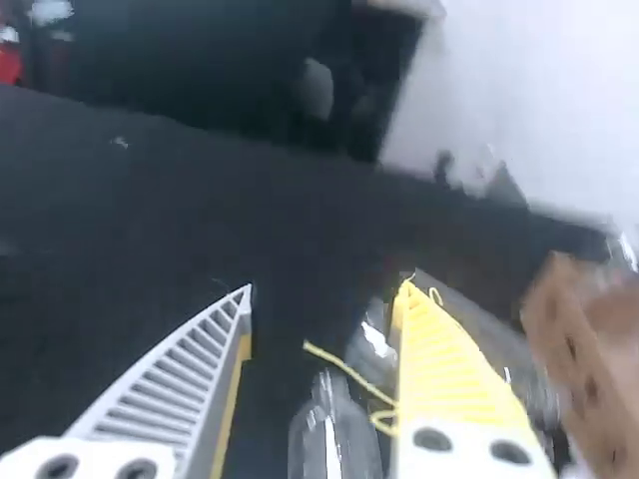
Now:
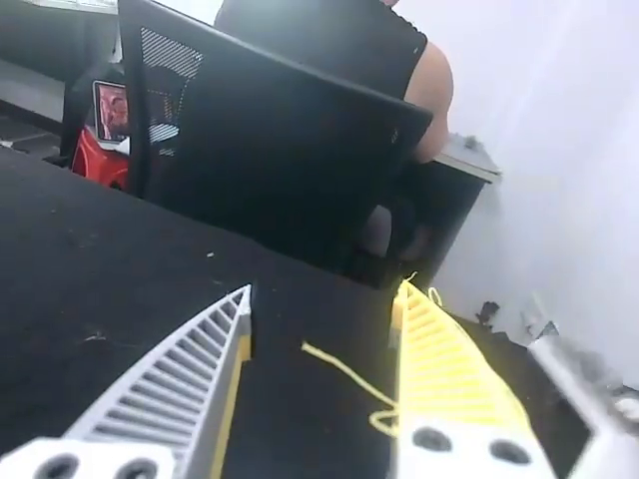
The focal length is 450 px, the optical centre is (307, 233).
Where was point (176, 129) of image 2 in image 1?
[67, 6]
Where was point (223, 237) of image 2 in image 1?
[139, 124]
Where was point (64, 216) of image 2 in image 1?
out of view
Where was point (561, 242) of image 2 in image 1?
[508, 80]
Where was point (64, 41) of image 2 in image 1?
out of view
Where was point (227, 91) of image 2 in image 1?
out of view
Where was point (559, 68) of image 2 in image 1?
out of view
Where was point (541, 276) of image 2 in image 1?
[490, 118]
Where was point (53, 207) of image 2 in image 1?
out of view
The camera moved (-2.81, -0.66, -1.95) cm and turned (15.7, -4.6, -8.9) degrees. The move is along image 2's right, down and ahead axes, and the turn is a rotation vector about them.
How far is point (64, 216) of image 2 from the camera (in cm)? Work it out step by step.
Same point in image 1: out of view, so can't triangulate
Depth ≈ 43.1 cm
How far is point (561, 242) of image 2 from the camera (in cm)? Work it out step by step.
Same point in image 1: (508, 80)
Lens distortion: small
Without the rotation = (508, 80) rotated by (-15.7, 4.6, 8.9) degrees = (555, 240)
Parallax in x = 555 - 561 = -6 px, too small to triangulate
Depth ≈ 128.7 cm
